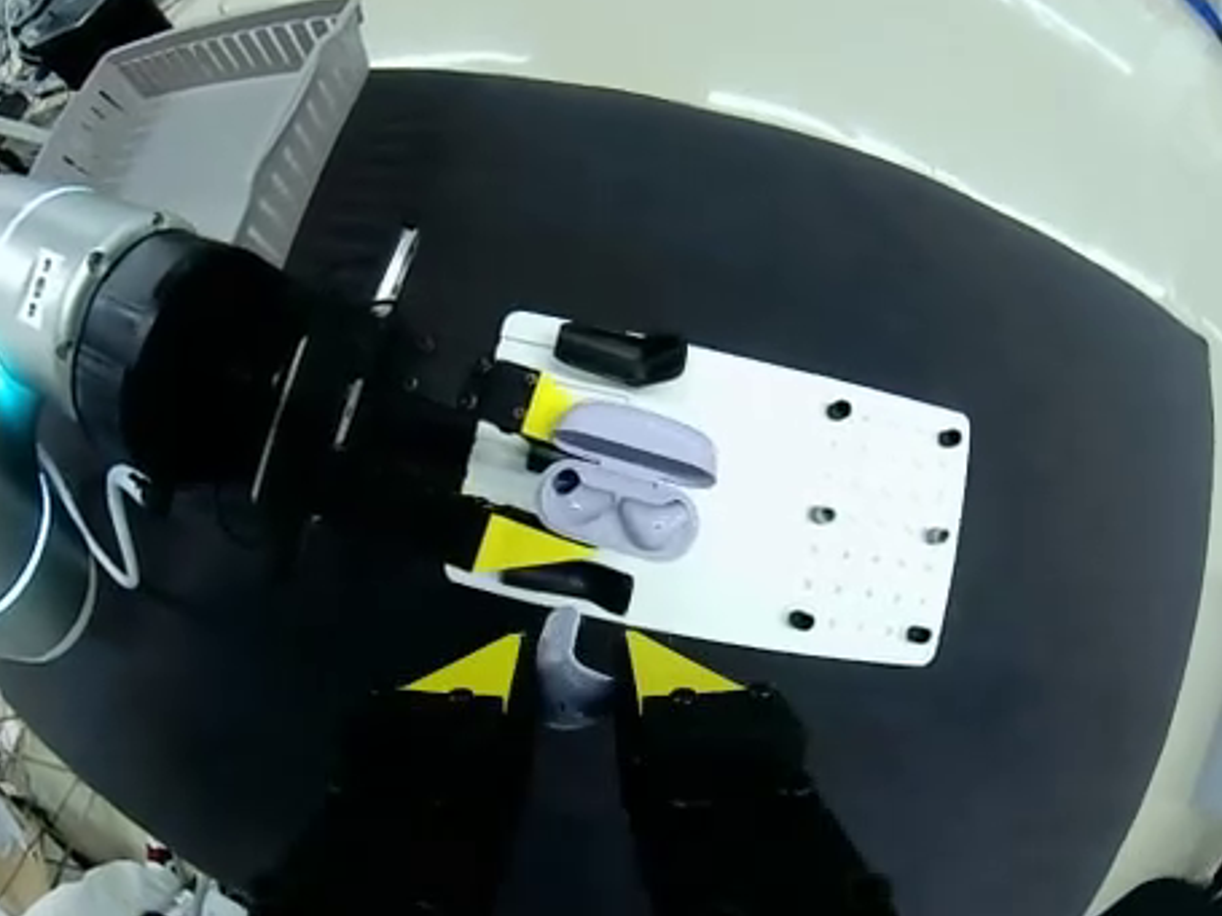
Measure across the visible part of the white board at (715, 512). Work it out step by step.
Real span ≈ 15.7 cm
Opposite edges: (690, 636), (747, 360)
Apparent span = √((747 - 690)² + (636 - 360)²) = 282 px
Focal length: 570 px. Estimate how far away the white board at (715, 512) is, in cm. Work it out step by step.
Depth = focal length · real span / apparent span = 570 · 15.7 / 282 = 31.7 cm
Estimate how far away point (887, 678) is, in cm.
28.9
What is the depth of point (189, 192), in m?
0.36
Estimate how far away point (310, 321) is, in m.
0.17
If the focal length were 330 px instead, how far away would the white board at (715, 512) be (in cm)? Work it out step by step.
Depth = focal length · real span / apparent span = 330 · 15.7 / 282 = 18.4 cm
